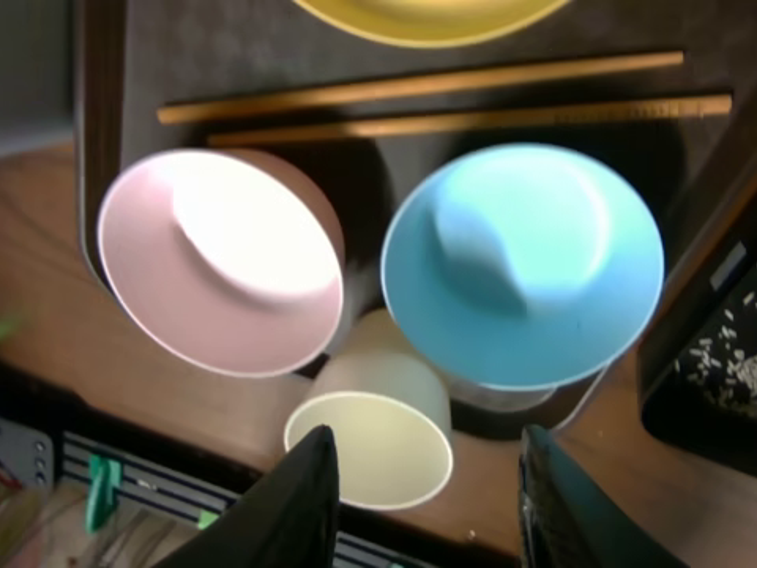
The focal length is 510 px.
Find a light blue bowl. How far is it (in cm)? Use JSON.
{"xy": [522, 270], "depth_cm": 26.9}
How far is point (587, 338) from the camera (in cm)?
25.1
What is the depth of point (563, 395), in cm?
30.5
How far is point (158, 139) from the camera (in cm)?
25.9
